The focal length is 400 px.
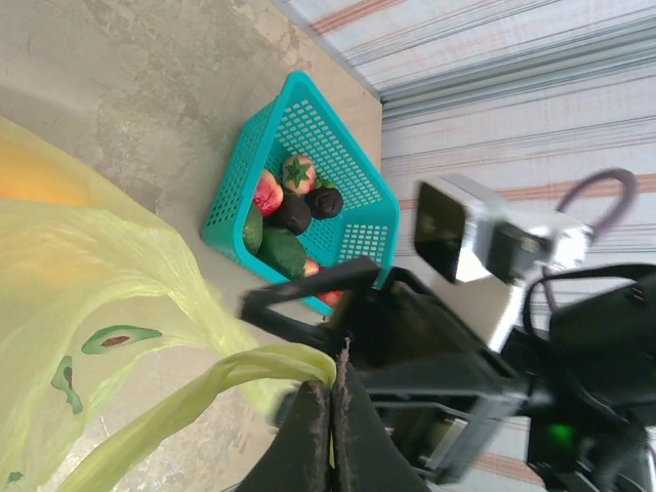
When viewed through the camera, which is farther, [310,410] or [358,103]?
[358,103]

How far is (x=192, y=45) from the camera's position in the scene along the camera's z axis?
0.492m

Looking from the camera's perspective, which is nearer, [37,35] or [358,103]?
[37,35]

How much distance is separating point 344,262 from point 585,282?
0.684 m

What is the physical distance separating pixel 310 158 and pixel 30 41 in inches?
14.55

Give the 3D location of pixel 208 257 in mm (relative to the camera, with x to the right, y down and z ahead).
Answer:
(-145, 18, 502)

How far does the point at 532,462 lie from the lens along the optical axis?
0.249 metres

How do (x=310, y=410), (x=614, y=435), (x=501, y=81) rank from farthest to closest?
(x=501, y=81) → (x=614, y=435) → (x=310, y=410)

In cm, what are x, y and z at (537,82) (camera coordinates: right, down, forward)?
(43.5, -32.7, 80.5)

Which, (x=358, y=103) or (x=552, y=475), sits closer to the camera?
(x=552, y=475)

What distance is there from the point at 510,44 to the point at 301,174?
1.697ft

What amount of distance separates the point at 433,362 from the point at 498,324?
47mm

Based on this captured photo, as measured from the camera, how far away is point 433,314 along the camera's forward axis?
0.194m

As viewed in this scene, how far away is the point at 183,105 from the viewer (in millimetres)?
478

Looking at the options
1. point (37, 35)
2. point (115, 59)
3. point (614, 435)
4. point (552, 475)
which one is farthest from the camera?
point (115, 59)

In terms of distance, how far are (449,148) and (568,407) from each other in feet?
2.431

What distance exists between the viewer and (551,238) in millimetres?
170

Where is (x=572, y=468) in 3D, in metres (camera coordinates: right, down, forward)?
(0.143, 0.130, 0.228)

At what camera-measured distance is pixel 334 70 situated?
0.770 meters

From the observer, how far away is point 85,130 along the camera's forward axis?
1.259 feet

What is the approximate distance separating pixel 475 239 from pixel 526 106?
30.82 inches

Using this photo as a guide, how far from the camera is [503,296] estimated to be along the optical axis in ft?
0.608

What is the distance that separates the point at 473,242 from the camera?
175 millimetres
